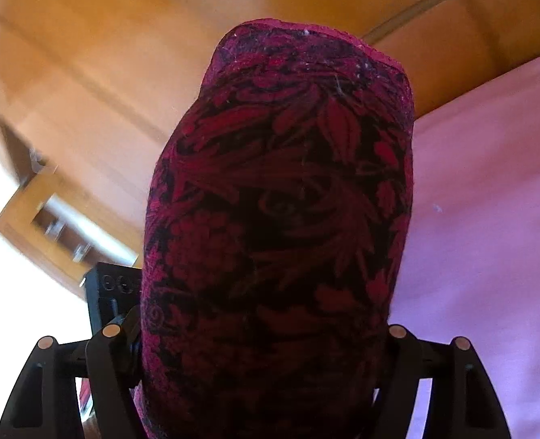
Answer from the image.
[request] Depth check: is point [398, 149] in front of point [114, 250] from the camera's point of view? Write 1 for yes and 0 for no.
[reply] 1
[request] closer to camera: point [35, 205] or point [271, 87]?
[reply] point [271, 87]
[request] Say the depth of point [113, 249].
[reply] 96.9 inches
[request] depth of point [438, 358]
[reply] 2.7 inches
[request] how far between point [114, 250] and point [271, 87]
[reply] 119.0 inches
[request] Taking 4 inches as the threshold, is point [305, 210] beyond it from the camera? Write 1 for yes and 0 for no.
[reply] 0
